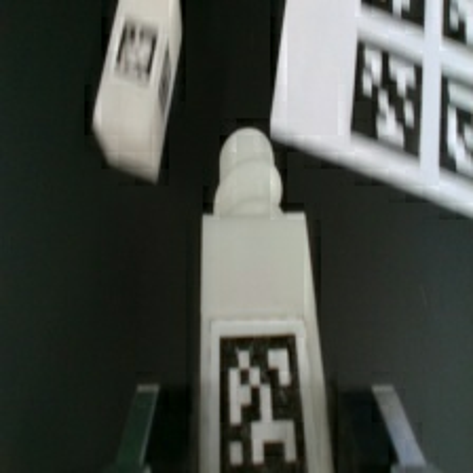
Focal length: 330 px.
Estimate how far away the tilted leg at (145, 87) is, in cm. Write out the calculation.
Physical size ≈ 4.1 cm
Opposite edges: (100, 80), (171, 92)
Apparent size = sqrt((171 - 100)^2 + (92 - 80)^2) = 72 px
Distance = focal length * physical size / apparent size = 330 * 4.1 / 72 = 18.8 cm
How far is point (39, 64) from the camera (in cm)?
21.6
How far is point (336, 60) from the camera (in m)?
0.234
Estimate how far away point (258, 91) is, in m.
0.225
